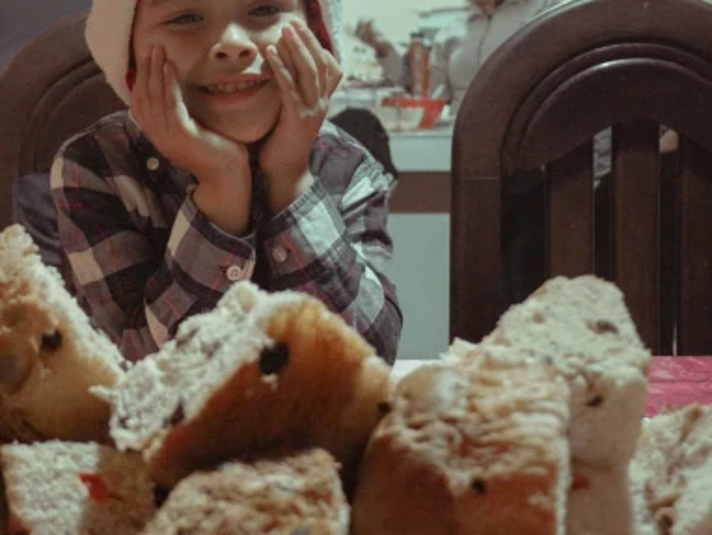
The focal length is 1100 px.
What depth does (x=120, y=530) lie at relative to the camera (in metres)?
0.40

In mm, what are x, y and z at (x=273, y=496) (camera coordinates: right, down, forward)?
(-29, 80, 384)

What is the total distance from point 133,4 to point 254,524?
0.79 m

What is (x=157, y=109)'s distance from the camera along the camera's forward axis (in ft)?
3.24

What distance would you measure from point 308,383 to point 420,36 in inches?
165

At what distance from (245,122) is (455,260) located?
36 cm

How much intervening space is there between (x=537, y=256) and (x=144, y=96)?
2.14 ft

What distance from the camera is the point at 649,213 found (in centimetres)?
133

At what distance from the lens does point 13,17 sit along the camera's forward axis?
243 centimetres

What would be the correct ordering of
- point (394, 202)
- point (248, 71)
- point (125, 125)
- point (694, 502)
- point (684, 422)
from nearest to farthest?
point (694, 502) → point (684, 422) → point (248, 71) → point (125, 125) → point (394, 202)

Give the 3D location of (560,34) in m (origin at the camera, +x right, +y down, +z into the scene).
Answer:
(0.22, -0.26, 1.25)

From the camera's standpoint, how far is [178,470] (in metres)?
0.41

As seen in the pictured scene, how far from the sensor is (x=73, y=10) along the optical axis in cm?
239

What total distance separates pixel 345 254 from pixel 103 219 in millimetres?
291

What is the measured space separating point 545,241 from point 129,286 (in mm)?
489

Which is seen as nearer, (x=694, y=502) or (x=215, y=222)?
(x=694, y=502)

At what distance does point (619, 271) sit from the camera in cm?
132

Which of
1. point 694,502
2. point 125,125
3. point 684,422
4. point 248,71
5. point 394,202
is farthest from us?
point 394,202

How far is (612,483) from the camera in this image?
1.43 ft

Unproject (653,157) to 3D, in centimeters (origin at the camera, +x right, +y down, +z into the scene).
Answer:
(34, -13, 132)

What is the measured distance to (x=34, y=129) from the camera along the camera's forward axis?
1.38m

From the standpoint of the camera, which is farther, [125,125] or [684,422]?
[125,125]

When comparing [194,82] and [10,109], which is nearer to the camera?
[194,82]
